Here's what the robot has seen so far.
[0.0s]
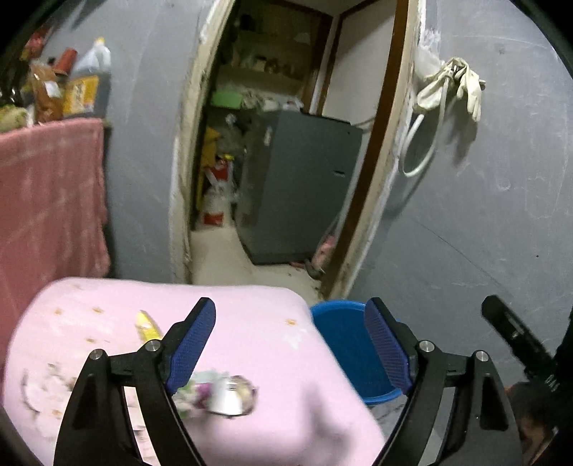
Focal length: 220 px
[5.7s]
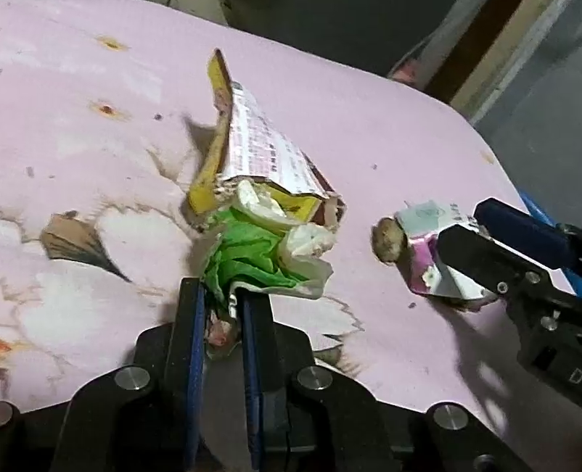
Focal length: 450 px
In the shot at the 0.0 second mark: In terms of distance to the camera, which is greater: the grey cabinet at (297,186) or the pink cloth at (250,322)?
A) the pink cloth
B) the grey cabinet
B
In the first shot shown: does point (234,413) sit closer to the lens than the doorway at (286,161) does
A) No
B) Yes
B
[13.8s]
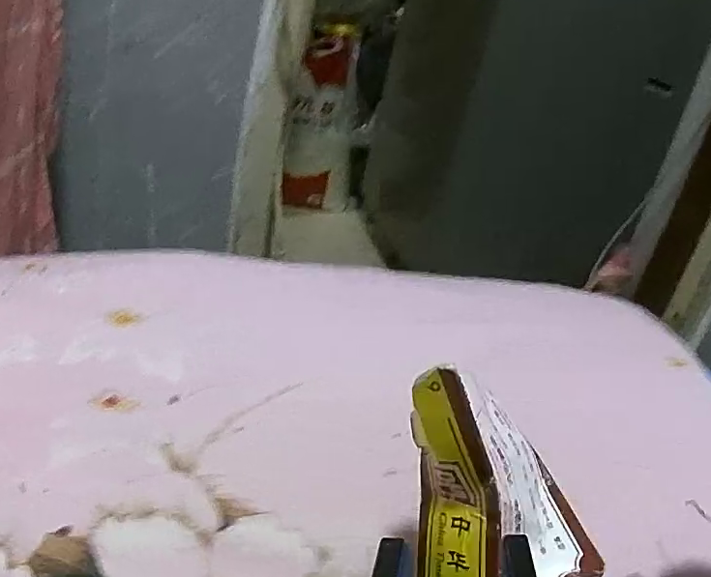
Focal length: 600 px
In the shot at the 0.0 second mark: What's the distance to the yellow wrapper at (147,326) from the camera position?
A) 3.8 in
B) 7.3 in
B
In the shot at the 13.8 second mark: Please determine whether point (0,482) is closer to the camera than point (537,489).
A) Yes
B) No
B
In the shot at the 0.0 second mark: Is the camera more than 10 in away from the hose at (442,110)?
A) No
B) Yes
B
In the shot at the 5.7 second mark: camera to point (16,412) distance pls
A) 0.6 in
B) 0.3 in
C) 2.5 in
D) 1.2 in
C
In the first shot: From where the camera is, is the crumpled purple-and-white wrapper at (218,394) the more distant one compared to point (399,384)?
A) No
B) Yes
B
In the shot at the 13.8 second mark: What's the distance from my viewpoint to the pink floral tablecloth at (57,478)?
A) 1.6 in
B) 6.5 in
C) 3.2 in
B
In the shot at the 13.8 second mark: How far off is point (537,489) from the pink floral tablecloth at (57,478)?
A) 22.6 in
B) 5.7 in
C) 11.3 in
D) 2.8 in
B
